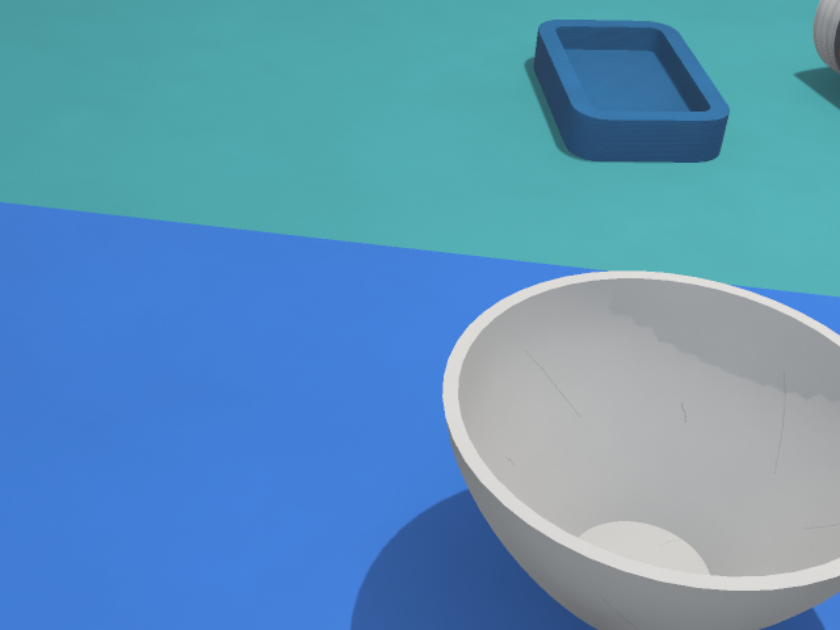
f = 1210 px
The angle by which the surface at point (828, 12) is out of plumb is 6 deg.
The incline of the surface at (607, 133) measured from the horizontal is 90 deg.
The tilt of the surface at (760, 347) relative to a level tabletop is 68 deg.
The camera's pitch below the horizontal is 36 deg.
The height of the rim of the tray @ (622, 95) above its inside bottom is 1 centimetre.
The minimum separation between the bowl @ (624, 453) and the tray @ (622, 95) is 16 centimetres.
